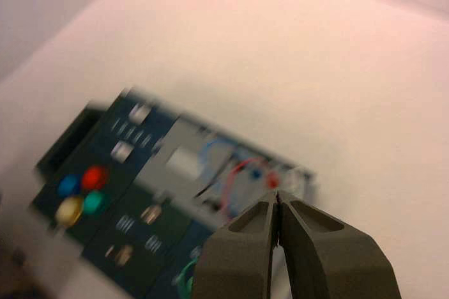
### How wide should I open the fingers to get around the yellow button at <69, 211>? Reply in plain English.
About 3.0 centimeters.

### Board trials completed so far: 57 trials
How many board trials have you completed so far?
I have completed 57 trials so far.

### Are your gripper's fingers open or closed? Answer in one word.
Closed

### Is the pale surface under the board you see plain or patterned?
Plain, with no pattern

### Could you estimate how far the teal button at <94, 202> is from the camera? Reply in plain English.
It's 33.0 centimeters away.

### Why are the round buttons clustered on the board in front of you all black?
They aren't; they're red, blue, yellow and green.

